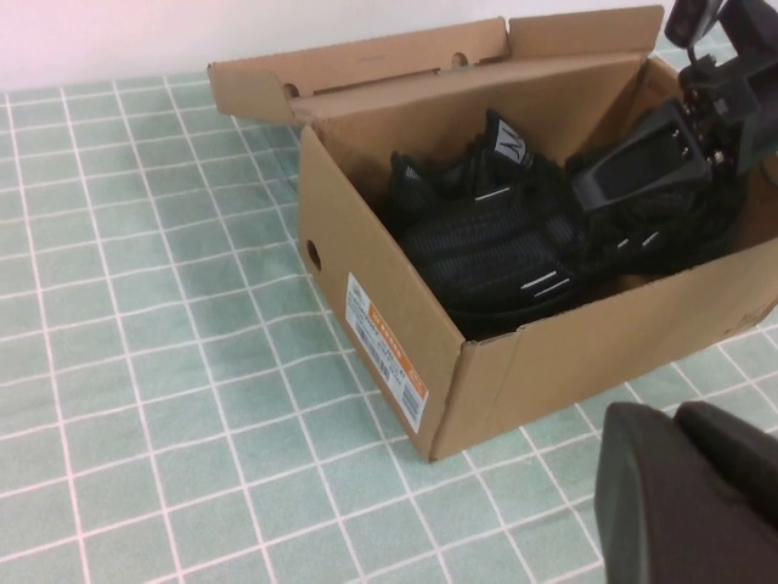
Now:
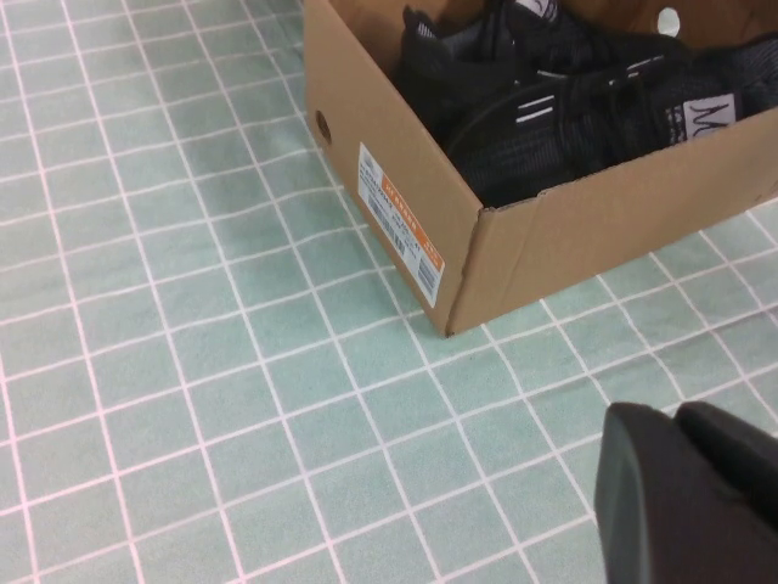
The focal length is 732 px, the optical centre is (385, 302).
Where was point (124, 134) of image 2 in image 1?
[122, 257]
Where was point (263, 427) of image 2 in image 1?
[242, 555]
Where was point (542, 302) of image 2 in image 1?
[522, 429]
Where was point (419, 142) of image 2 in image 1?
[406, 278]
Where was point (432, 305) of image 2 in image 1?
[415, 431]
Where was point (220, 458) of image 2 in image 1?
out of view
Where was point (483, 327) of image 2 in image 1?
[465, 454]
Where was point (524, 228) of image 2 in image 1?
[504, 361]
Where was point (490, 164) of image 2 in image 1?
[472, 297]
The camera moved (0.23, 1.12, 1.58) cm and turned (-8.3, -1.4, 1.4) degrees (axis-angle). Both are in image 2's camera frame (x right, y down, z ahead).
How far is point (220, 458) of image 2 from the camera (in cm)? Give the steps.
In image 1: out of view, so can't triangulate
Estimated depth ≈ 41.3 cm
